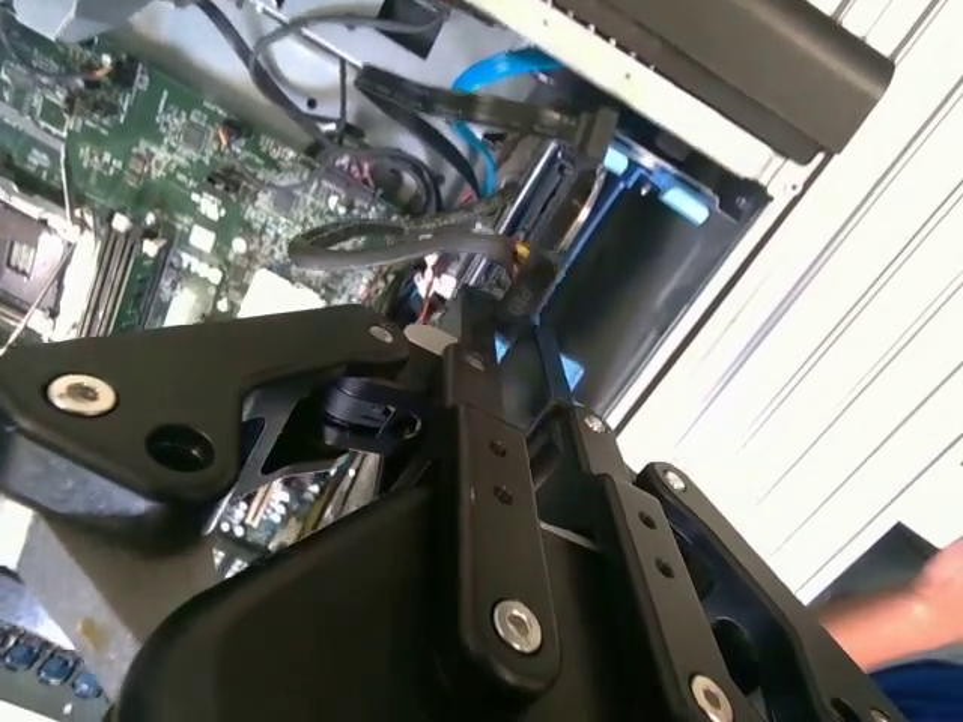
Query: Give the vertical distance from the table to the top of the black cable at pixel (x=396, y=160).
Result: 2.0 cm
